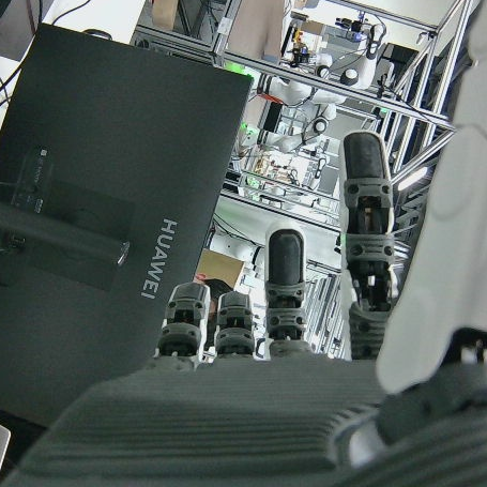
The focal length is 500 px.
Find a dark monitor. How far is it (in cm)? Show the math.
Pixel: (133, 125)
Opposite edges: (31, 421), (143, 50)
Size in pixels = √((143 - 31)² + (421 - 50)²) = 388 px
Physical size ≈ 51.9 cm
Distance = focal length × physical size / size in pixels = 500 × 51.9 / 388 = 66.9 cm
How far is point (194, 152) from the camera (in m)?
0.651
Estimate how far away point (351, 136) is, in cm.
21.1
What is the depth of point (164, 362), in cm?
16.9
